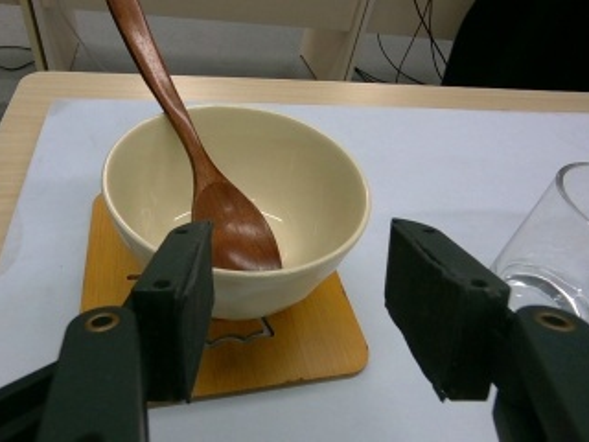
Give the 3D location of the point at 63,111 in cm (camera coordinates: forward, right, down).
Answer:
(31.0, -18.7, -8.9)

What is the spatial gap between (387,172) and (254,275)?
217 millimetres

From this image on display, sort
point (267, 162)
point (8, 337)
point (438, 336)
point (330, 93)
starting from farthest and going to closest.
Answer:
1. point (330, 93)
2. point (267, 162)
3. point (8, 337)
4. point (438, 336)

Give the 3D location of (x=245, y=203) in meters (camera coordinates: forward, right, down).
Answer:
(0.204, -0.025, -0.009)

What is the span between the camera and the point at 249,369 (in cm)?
18.4

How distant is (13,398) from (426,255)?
79mm

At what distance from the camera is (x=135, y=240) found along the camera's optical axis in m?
0.144

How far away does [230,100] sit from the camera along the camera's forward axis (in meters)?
0.405

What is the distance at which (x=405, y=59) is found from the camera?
224.0 cm

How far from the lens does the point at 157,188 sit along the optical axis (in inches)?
8.35

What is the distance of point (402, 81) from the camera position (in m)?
2.169

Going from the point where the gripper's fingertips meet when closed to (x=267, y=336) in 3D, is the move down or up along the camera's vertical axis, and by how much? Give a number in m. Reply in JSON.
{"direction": "down", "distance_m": 0.050}

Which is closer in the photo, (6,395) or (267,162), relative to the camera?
(6,395)

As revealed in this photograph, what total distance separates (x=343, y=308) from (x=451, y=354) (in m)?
0.145

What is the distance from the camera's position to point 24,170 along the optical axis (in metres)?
0.282

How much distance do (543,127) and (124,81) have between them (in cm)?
45.0

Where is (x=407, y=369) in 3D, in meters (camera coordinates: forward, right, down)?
(0.205, 0.057, 0.075)

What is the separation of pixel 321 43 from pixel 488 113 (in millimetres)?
1685

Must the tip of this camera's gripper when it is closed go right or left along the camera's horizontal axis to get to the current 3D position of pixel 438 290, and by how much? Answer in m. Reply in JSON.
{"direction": "right", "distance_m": 0.026}

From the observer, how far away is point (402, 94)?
49.5cm

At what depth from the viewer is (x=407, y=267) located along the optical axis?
9.2 centimetres

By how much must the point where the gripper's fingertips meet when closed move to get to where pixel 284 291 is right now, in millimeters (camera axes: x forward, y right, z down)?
(43, -6, 20)

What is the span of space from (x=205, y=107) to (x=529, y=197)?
0.276 m

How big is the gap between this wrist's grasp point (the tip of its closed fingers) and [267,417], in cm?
10.0

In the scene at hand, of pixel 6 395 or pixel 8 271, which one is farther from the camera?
pixel 8 271

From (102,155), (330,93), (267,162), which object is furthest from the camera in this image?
(330,93)

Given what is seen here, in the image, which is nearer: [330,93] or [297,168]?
[297,168]
